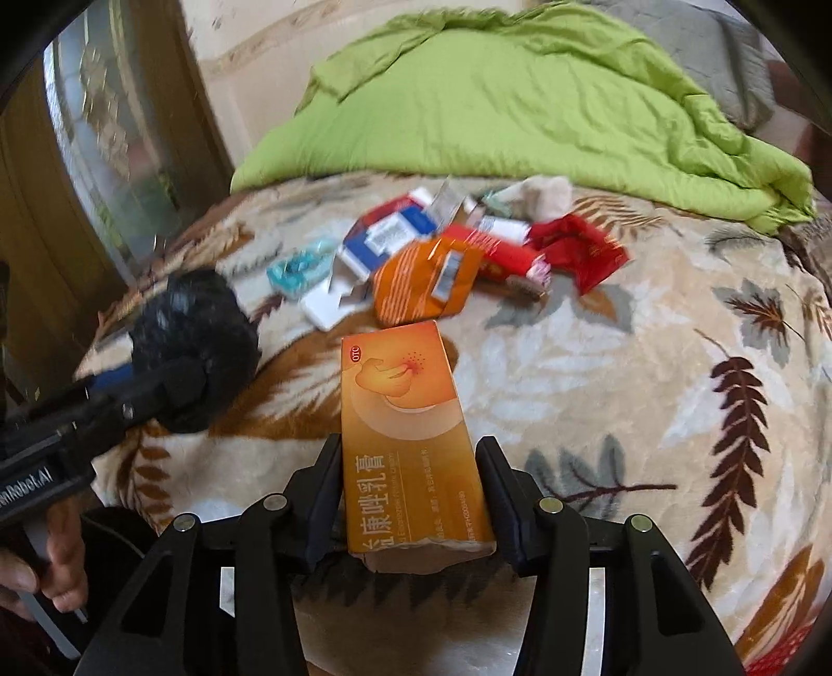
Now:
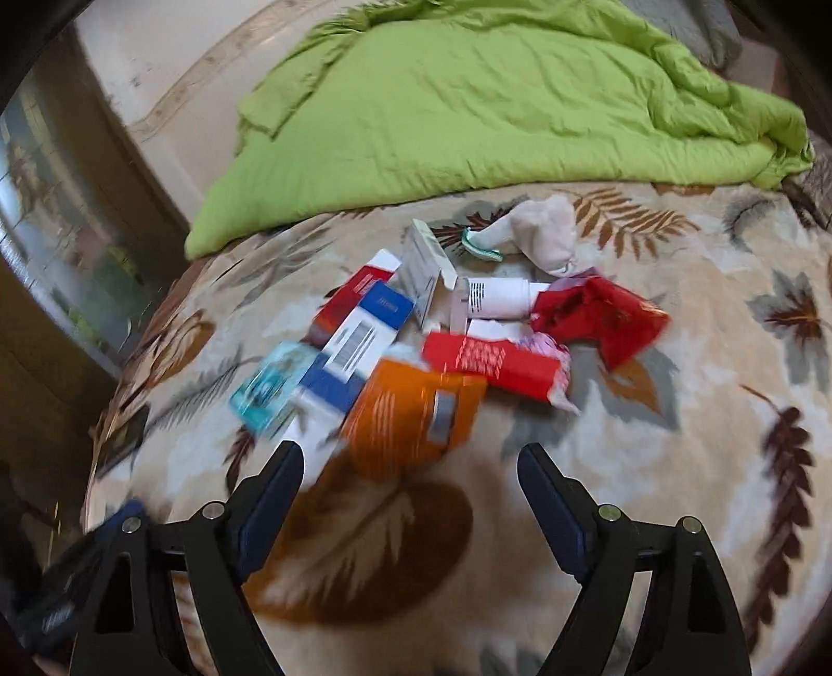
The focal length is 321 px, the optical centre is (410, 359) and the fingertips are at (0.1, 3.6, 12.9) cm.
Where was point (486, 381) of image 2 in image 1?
[484, 255]
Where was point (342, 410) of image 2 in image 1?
[371, 270]
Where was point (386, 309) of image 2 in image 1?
[417, 222]
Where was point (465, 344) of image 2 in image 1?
[473, 233]
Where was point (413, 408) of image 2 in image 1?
[430, 259]
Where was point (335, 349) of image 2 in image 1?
[374, 232]
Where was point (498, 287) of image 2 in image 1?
[504, 224]
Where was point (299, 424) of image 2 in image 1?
[328, 285]
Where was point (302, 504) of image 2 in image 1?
[313, 343]
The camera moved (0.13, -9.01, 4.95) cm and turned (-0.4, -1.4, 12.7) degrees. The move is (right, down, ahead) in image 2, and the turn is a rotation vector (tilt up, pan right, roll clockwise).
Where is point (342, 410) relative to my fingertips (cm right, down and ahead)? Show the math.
In image 1: (371, 270)
Lens distortion: small
Corrected for the turn = (371, 270) rotated by (0.4, 1.4, -12.7) degrees = (360, 278)
Shift in y = 278 − 410 = -132 px
Pixels from centre = 278 − 359 = -81 px
Depth = (focal length × move down − pixels from centre × move ahead) ÷ shift = (321 × (-9.01) − (-81) × 4.95) ÷ (-132) = (-2892.21 − (-400.95)) ÷ (-132) = -2491.26 ÷ (-132) = 18.9 cm
Right of the camera = (x − centre x) × depth ÷ focal length = (342 − 410) × 18.9 ÷ 321 = -4.0 cm
Down from the camera = (y − centre y) × depth ÷ focal length = (410 − 359) × 18.9 ÷ 321 = 3.0 cm
Offset = (right, down, depth) − fingertips = (-4.0, 3.0, 18.9) − (0.1, 3.6, 12.9) = (-4.1, -0.6, 6.0) cm
Between the fingers? no
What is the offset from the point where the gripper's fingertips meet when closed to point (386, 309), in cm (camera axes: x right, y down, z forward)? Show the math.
In image 1: (417, 222)
Lens distortion: too large to triangulate
Depth by eye ≈ 22.2 cm
Right of the camera = (x − centre x) × depth ÷ focal length = (386 − 410) × 22.2 ÷ 321 = -1.7 cm
Down from the camera = (y − centre y) × depth ÷ focal length = (309 − 359) × 22.2 ÷ 321 = -3.5 cm
Offset = (right, down, depth) − fingertips = (-1.7, -3.5, 22.2) − (0.1, 3.6, 12.9) = (-1.8, -7.1, 9.3) cm
Between the fingers? no
